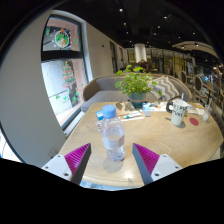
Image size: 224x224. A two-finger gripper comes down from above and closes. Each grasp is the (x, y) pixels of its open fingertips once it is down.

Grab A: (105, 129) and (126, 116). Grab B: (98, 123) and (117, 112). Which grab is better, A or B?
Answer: B

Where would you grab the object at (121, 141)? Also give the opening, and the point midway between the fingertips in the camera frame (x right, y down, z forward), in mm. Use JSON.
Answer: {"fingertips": [[99, 122], [122, 119]], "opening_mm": 55, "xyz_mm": [-4, 23, 206]}

